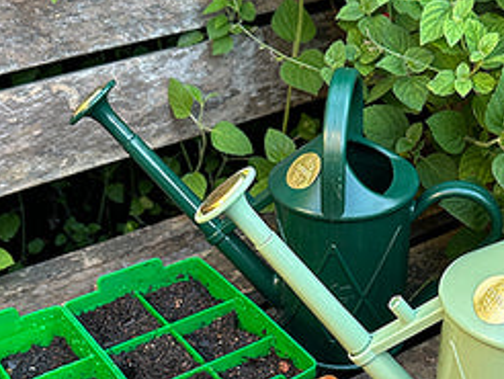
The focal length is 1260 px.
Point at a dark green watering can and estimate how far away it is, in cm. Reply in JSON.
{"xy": [322, 216], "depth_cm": 86.8}
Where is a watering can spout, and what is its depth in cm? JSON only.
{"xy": [328, 304], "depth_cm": 81.1}
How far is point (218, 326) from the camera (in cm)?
97.4
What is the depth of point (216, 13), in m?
1.074
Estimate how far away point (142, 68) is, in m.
1.050
